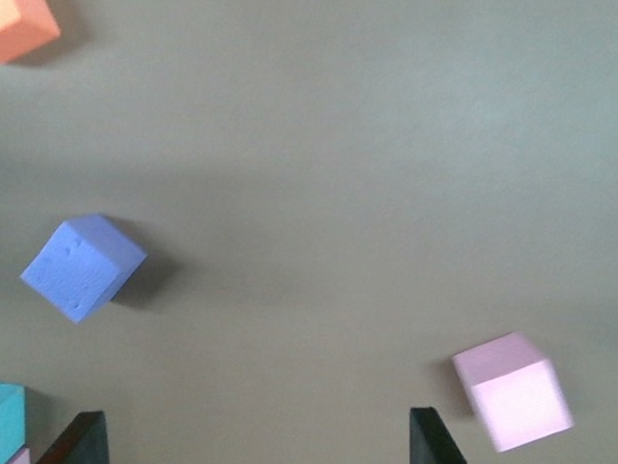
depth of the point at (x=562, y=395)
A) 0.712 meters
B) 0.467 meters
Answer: B) 0.467 meters
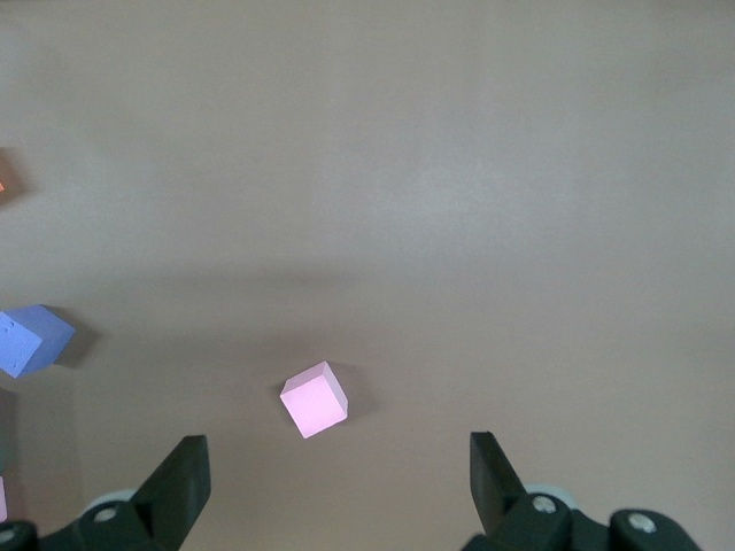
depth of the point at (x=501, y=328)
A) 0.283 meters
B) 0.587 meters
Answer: B) 0.587 meters
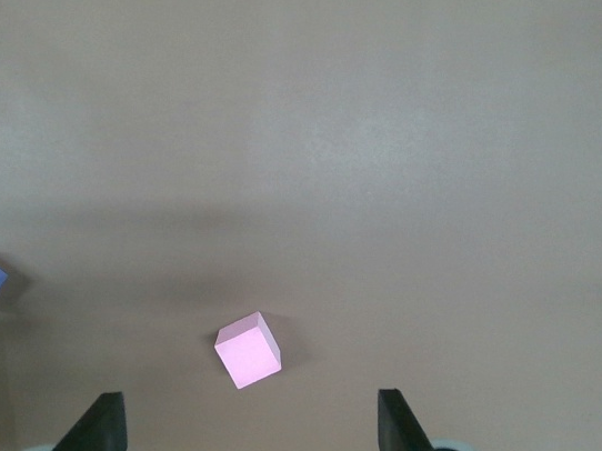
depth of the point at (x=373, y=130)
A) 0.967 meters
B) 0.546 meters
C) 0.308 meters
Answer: B) 0.546 meters
